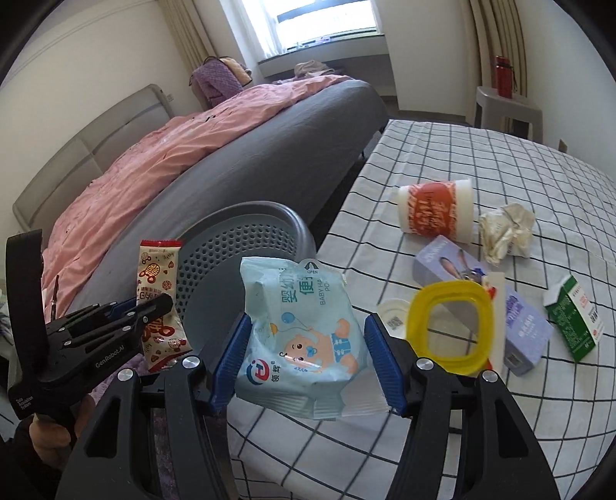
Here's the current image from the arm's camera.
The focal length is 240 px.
### Quick one: the surface at (242,194) or the red-banded paper cup at (435,211), which is farther out from the camera?
a. the red-banded paper cup at (435,211)
b. the surface at (242,194)
b

### distance the pale blue wipes pack at (303,330) and the checked tablecloth at (500,160)
a. 21.4 centimeters
b. 45.5 centimeters
b

### What's the distance to the small white cap at (392,314) from the camera position?
a. 10.7 centimeters
b. 20.0 centimeters
c. 37.4 centimeters
b

### Give me the direct distance from the red-banded paper cup at (435,211) to the surface at (278,209).
a. 19.9 centimeters
b. 9.7 centimeters
a

### Can you tell how far the surface at (314,283) is from the camera?
a. 12.6 centimeters
b. 7.5 centimeters
a

### What is the range offset of the surface at (320,150) behind the surface at (144,260)?
a. 71.3 centimeters
b. 31.9 centimeters
c. 47.7 centimeters
c

